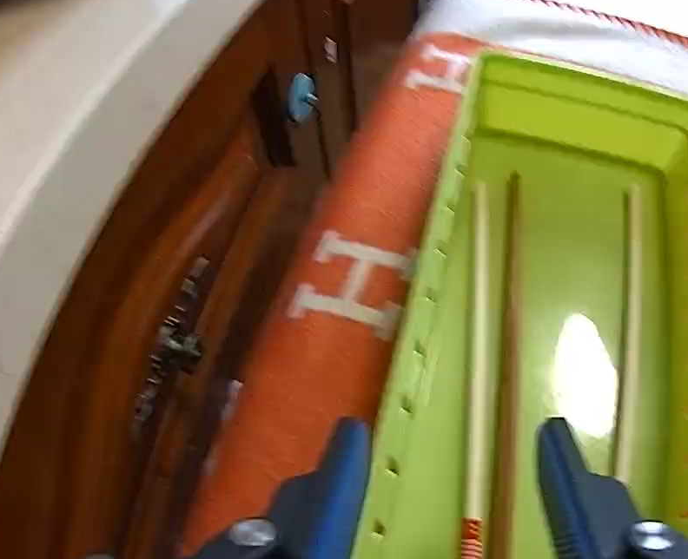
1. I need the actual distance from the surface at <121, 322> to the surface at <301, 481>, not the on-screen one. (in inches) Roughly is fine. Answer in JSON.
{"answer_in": 7}
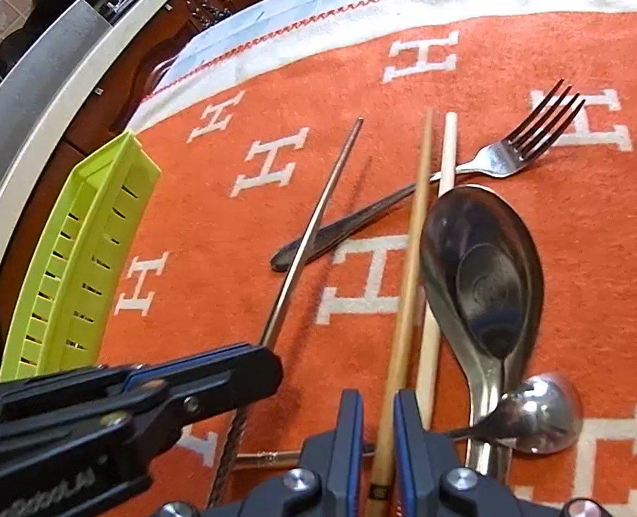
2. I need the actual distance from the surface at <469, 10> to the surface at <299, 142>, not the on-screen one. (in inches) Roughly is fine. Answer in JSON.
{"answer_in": 6}
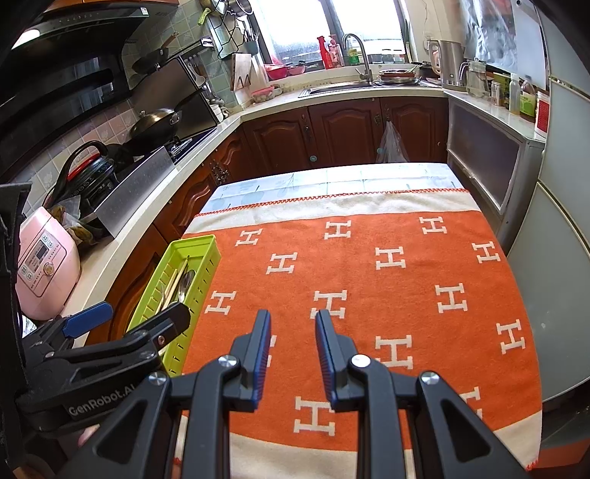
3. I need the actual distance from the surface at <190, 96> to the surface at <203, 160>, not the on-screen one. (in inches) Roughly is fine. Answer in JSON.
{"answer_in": 11}
